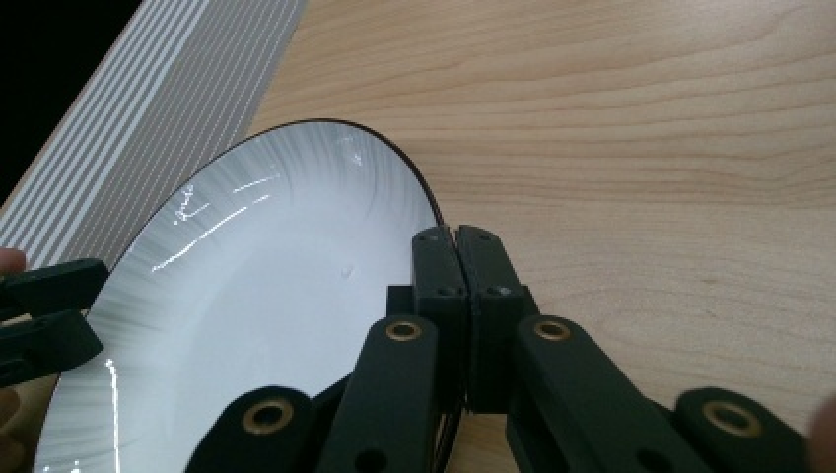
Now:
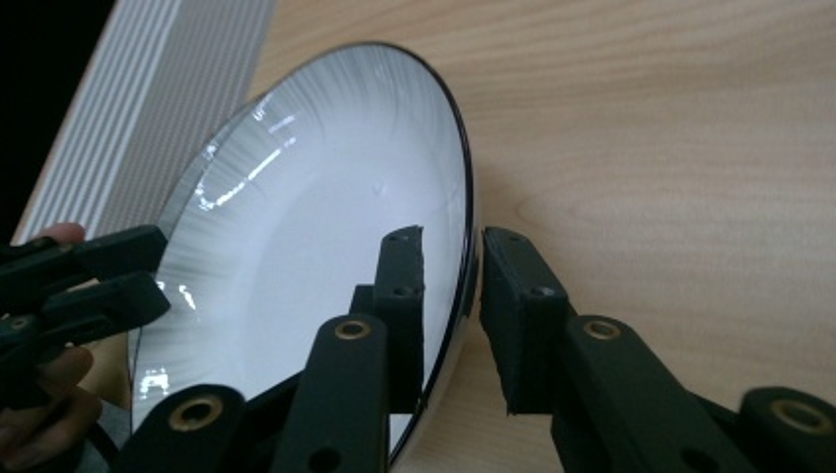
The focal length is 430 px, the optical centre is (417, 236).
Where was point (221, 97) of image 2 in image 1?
[213, 141]
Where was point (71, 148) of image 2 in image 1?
[47, 174]
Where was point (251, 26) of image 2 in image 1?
[255, 71]
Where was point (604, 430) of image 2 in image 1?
on the gripper
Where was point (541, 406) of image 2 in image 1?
on the gripper
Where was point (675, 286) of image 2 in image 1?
hidden
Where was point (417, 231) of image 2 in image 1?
moved
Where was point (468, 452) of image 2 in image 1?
out of view
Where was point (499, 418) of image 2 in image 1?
out of view
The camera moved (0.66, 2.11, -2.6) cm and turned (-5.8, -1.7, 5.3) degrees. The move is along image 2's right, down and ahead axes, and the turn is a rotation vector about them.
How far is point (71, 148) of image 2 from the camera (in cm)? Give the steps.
In image 1: (47, 174)
Lens distortion: small
Corrected for the turn = (47, 174) rotated by (5.8, 1.7, -5.3) degrees = (57, 165)
Shift in y = 165 − 148 = 17 px
Pixels from centre = 165 − 236 = -71 px
Depth = (focal length × move down − pixels from centre × move ahead) ÷ shift = (430 × 2.11 − (-71) × (-2.6)) ÷ 17 = (907.3 − 184.6) ÷ 17 = 722.7 ÷ 17 = 42.5 cm
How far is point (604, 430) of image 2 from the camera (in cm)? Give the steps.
In image 1: it moves with the camera, so can't triangulate
Estimated depth ≈ 5.6 cm
